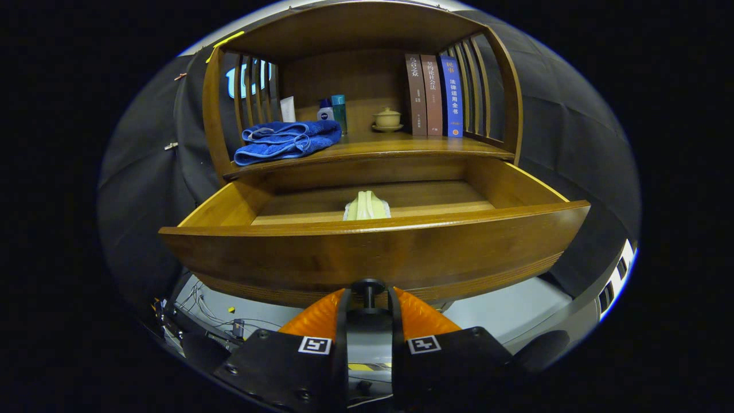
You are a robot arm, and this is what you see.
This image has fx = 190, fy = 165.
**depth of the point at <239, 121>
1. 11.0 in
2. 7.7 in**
1

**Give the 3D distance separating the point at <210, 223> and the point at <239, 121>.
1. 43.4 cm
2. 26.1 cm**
2

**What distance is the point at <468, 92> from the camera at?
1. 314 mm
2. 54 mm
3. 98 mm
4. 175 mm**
1

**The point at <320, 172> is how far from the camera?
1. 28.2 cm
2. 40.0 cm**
2

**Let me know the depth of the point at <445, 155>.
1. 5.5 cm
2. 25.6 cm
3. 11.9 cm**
2

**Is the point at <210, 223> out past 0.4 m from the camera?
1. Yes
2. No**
2

